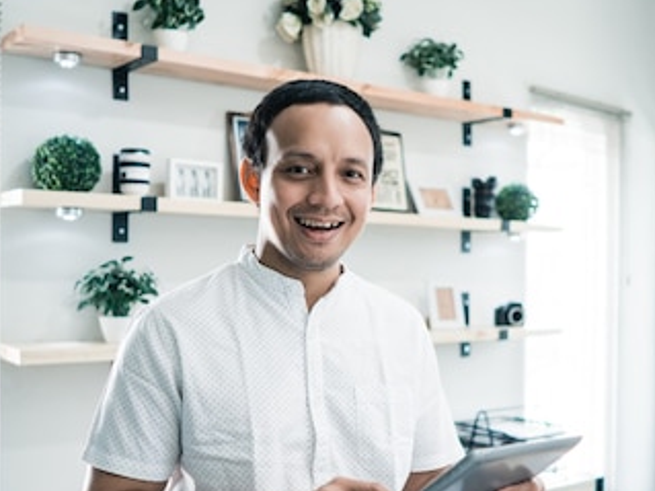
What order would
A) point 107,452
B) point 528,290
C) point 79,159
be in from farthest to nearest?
1. point 528,290
2. point 79,159
3. point 107,452

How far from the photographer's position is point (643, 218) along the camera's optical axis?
4329mm

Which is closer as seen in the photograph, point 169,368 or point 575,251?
point 169,368

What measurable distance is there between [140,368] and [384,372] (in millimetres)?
362

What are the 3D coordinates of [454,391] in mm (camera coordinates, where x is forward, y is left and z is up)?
(3585, -501, -573)

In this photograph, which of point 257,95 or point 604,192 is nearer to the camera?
point 257,95

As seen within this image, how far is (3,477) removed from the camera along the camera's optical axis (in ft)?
8.48

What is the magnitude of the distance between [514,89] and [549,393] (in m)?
1.32

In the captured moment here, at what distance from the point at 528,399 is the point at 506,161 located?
40.3 inches

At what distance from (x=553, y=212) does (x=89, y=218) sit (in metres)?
2.13

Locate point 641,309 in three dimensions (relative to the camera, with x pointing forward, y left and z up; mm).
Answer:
(4312, -1500, -303)

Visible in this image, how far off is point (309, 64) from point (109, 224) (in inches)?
33.8

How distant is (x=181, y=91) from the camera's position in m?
2.92

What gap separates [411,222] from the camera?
317 cm

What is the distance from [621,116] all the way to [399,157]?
1.43 meters

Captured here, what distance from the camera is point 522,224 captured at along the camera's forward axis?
3.56 meters

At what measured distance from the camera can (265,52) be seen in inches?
122

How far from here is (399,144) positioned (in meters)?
3.42

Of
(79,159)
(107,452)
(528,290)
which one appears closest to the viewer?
(107,452)

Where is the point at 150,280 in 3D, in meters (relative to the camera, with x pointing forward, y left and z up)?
(2.66, 0.50, -0.10)

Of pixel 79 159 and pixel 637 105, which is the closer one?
pixel 79 159

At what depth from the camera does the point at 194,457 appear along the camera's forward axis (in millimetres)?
1280

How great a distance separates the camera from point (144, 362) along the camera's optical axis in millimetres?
1268
